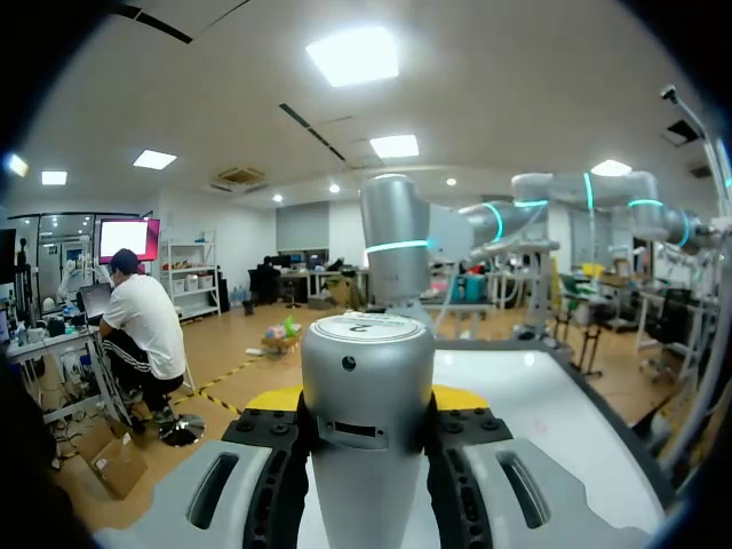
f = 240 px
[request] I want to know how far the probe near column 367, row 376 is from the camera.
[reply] 7.0 cm
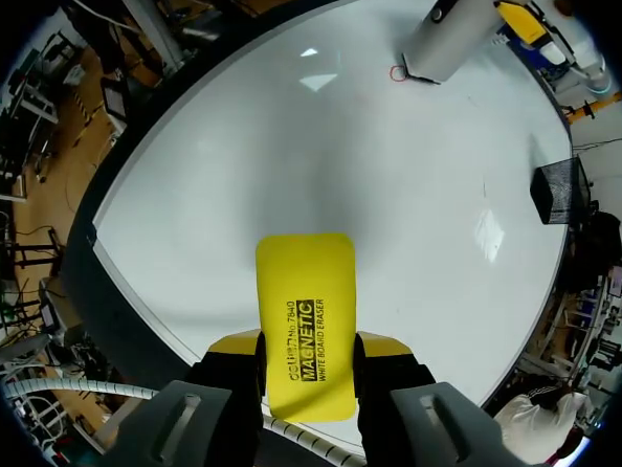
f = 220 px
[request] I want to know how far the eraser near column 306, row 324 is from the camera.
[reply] 9.2 cm
